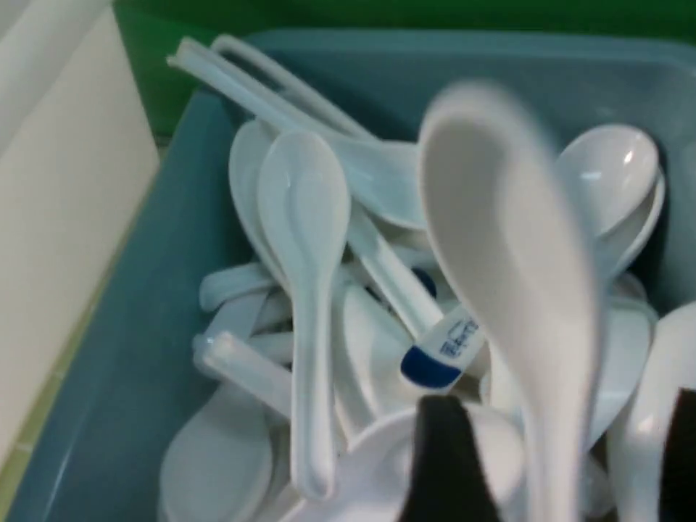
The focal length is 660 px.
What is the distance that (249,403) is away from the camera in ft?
0.888

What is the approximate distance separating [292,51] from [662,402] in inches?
8.52

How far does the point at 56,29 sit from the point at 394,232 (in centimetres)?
16.1

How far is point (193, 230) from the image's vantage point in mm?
282

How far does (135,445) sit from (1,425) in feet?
0.324

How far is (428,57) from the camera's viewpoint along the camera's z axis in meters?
0.309

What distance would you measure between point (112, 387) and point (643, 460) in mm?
179

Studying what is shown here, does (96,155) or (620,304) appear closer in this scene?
(620,304)

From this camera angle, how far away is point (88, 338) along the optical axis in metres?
0.240

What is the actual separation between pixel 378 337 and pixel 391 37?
152 millimetres

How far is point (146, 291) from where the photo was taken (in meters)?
0.256

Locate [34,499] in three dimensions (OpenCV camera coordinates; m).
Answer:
(-0.102, 0.078, 0.211)

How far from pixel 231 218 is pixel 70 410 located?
0.379 ft

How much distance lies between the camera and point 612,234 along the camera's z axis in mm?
279

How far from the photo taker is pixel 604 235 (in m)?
0.277

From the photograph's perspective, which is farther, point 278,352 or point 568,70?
point 568,70

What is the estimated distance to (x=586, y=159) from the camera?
0.977ft

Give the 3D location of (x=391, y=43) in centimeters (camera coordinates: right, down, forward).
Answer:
(2.0, -10.1, 31.1)

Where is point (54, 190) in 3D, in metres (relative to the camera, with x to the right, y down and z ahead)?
(-0.137, -0.033, 0.304)

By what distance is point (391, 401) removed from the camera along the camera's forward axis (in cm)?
22.1

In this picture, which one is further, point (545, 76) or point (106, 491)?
point (545, 76)
